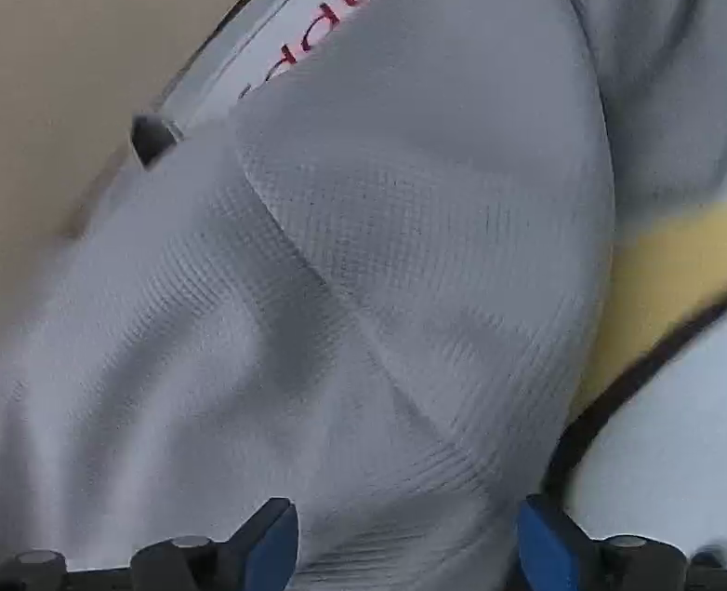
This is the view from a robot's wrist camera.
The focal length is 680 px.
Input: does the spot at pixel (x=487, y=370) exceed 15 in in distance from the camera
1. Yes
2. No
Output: 2
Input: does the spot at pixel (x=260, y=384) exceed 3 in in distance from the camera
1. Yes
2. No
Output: 1
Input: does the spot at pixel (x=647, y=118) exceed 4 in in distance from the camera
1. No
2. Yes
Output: 2
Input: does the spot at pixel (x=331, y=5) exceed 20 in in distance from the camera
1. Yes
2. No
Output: 2
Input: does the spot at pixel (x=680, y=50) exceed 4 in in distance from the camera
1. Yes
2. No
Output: 1
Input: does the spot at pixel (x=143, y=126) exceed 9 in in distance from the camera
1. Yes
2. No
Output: 1
